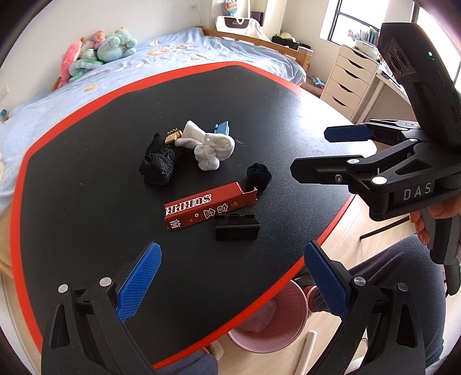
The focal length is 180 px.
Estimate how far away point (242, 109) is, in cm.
28.3
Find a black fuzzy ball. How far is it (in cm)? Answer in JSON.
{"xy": [258, 175], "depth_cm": 18.5}
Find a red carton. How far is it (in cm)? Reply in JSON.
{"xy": [209, 205], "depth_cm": 16.4}
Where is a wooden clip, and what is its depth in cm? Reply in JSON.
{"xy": [172, 136], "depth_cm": 18.0}
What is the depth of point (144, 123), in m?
0.243
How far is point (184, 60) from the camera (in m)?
0.630
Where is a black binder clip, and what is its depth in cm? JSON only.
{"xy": [236, 226], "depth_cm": 15.3}
